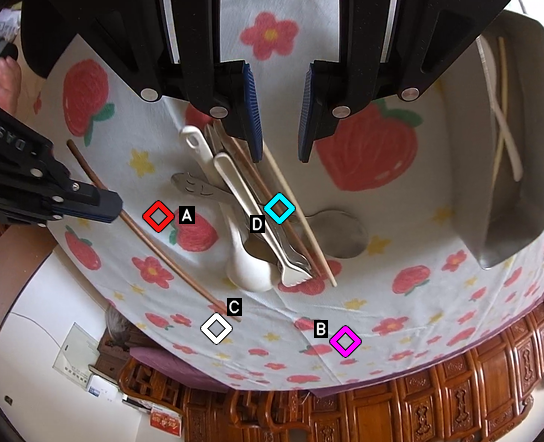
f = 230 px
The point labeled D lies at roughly 17.6 centimetres from the camera.
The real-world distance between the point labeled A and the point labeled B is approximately 31.4 centimetres.
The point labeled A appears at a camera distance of 19.8 centimetres.
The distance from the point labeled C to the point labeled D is 23.9 centimetres.
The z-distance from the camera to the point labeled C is 31.2 centimetres.
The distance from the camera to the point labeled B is 30.9 centimetres.
